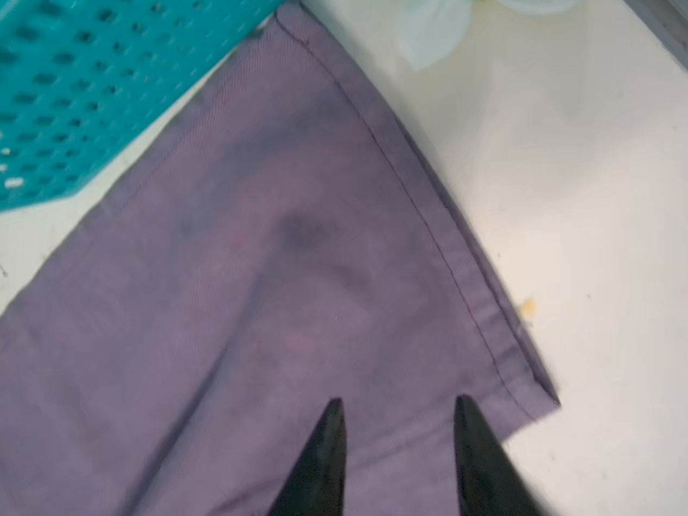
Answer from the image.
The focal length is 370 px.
What lateral and vertical jog brings the TCP onto the line toward the basket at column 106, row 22 (inches)?
Answer:
left by 3.9, then up by 3.3
gripper pushed 8 inches where it points... still short of the basket? True or false?
Answer:
false
